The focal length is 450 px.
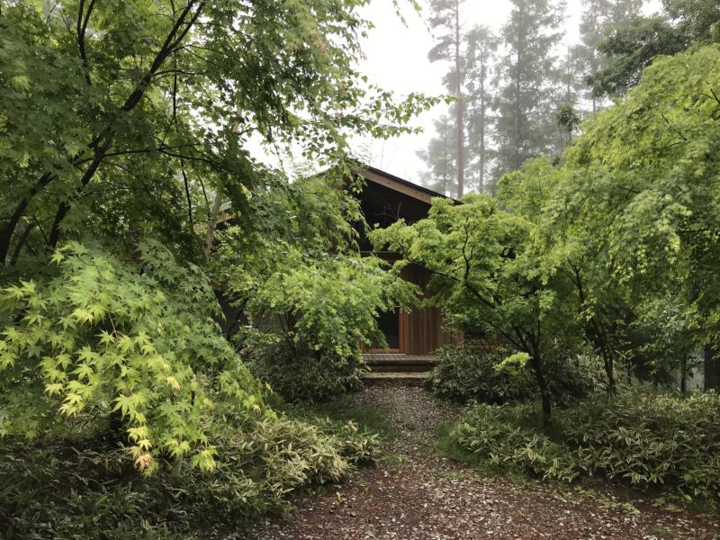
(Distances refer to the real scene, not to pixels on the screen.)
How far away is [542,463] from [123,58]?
6.83m

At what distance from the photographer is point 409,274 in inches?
483

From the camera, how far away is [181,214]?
4508 mm

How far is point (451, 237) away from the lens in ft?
21.9

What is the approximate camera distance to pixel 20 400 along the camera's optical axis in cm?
238

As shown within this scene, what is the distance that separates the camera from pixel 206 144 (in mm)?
4141

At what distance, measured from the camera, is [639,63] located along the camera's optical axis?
12.1 m

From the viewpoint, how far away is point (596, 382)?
966 cm

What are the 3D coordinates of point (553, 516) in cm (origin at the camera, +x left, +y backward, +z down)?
(-224, -518, 284)

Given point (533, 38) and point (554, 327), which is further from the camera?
point (533, 38)

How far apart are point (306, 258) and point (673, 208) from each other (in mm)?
3313

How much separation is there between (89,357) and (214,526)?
3.35 metres

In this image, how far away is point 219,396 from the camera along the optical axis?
3.66 m

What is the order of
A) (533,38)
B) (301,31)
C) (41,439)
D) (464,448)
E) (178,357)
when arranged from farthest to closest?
(533,38)
(464,448)
(41,439)
(301,31)
(178,357)

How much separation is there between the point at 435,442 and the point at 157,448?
582cm

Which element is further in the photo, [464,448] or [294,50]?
[464,448]

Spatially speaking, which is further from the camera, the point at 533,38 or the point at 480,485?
the point at 533,38

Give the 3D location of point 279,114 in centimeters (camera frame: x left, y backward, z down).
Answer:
(71, -395, -136)

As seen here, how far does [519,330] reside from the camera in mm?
7387

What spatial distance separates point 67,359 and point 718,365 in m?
14.2

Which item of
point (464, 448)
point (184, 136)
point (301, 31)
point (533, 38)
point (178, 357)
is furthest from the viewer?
point (533, 38)

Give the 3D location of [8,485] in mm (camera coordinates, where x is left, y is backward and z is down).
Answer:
(3441, -4398, 2110)

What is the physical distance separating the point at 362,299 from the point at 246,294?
1.87m
